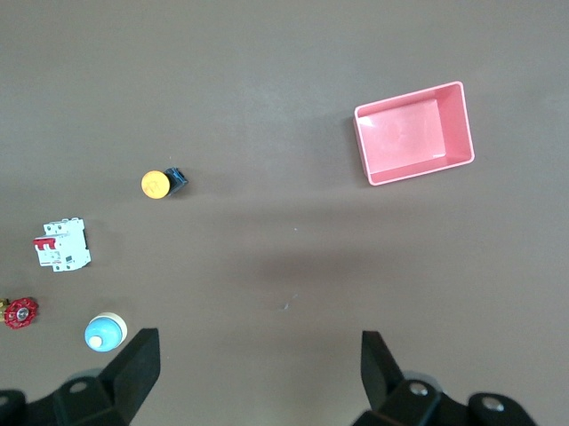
Aiming the tool tip at the yellow cap at 155,181 without moving forward requires 16.7 cm left and 6.9 cm up.
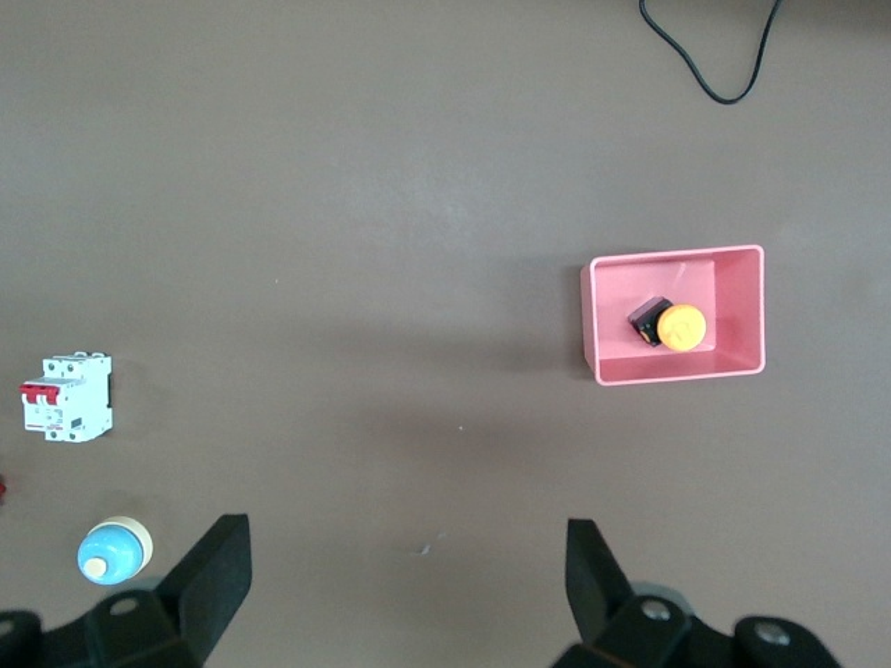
Aiming the tool tip at the yellow cap at 682,320 without moving forward requires 20.5 cm right and 4.0 cm up.
